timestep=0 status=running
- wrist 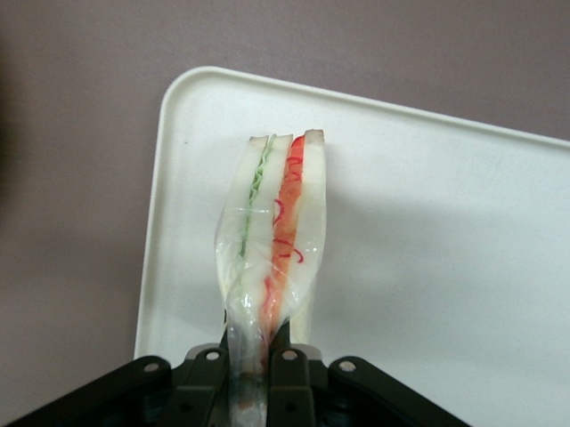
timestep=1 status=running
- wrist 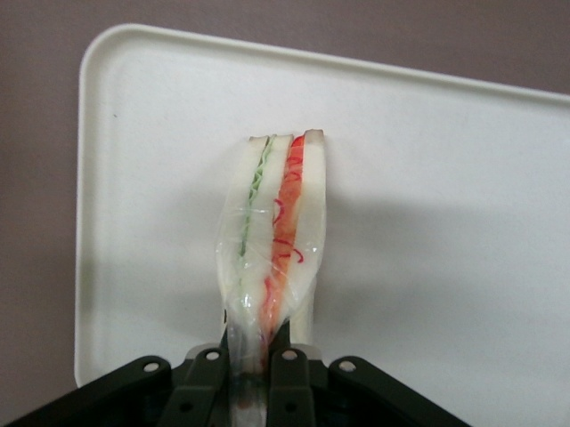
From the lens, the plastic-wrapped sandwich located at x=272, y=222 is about 15 cm away.
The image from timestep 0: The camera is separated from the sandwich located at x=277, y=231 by 14 cm.
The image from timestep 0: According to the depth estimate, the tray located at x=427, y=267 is 25 cm from the camera.
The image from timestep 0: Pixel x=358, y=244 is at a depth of 25 cm.
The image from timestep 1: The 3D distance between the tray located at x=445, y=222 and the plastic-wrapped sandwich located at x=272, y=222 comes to 13 cm.
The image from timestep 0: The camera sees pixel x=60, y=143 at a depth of 25 cm.
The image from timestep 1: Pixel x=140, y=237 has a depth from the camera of 23 cm.
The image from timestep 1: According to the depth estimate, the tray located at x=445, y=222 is 22 cm from the camera.
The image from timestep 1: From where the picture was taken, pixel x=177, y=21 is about 20 cm away.
